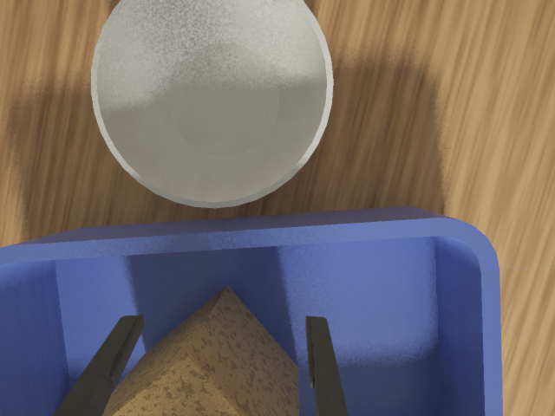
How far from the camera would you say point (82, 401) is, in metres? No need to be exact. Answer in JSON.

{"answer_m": 0.09}

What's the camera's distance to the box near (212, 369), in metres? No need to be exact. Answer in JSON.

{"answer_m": 0.15}

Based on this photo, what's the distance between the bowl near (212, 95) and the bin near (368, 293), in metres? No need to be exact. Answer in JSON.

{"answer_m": 0.15}

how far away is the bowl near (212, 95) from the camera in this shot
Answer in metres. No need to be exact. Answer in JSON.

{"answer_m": 0.22}

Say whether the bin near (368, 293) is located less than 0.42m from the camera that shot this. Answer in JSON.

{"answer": true}

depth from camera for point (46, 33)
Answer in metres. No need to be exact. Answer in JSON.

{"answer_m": 0.23}

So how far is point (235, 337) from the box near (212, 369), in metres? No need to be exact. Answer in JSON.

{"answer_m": 0.04}

